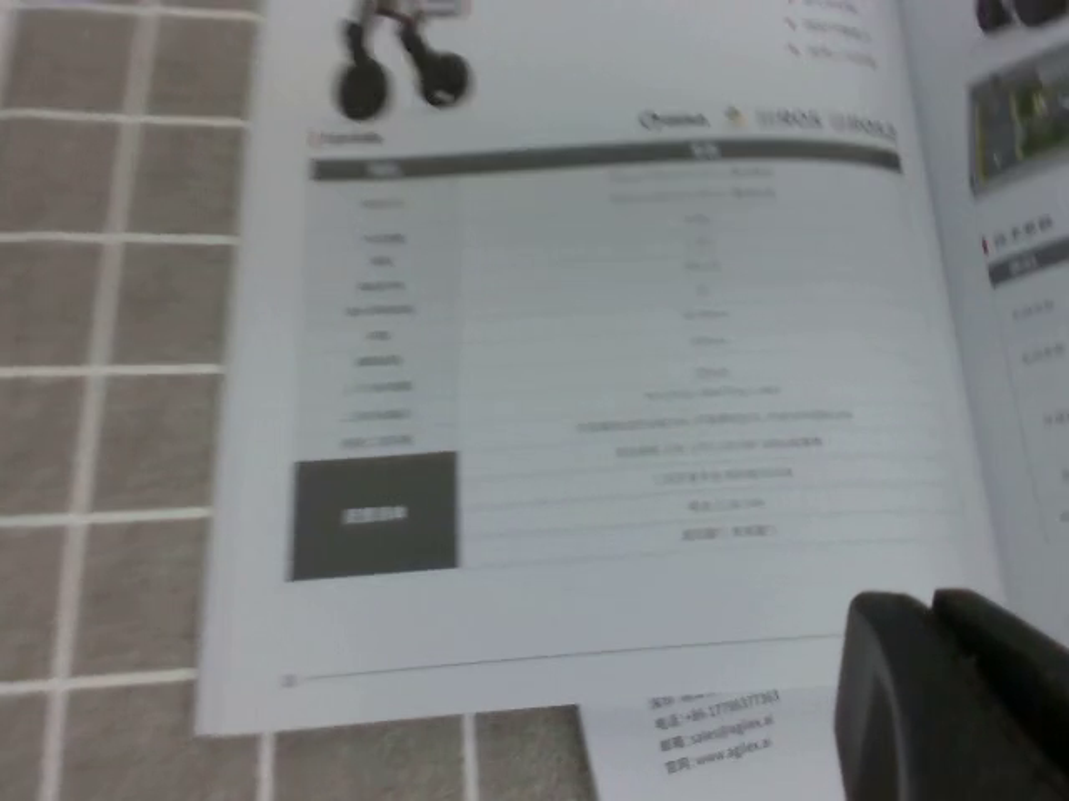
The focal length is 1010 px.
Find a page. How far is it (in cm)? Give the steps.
Location: (595, 399)
Endpoints: (231, 366), (957, 366)
Size in the image = 957 - 231 = 726 px
Real size ≈ 21.9 cm
Distance = focal length · real size / size in the image = 1010 · 21.9 / 726 = 30.5 cm
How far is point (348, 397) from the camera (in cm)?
29.2
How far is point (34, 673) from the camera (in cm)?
25.8
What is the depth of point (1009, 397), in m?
0.30
